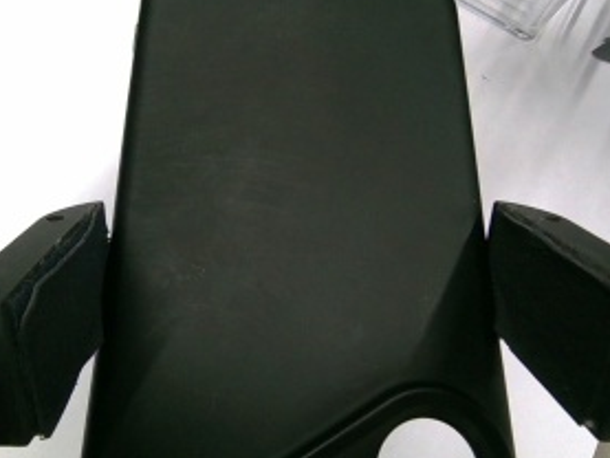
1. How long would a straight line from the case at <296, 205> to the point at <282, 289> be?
1.6 centimeters.
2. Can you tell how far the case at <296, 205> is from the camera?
9.1 centimeters.
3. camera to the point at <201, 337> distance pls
8.2 centimeters.
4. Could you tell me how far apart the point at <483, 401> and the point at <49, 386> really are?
7.0 centimeters.
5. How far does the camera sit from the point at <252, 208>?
9.0 centimeters.
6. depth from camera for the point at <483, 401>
8.4 centimeters.
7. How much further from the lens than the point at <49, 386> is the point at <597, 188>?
20.0 centimeters.
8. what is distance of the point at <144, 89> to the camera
9.6 centimeters.
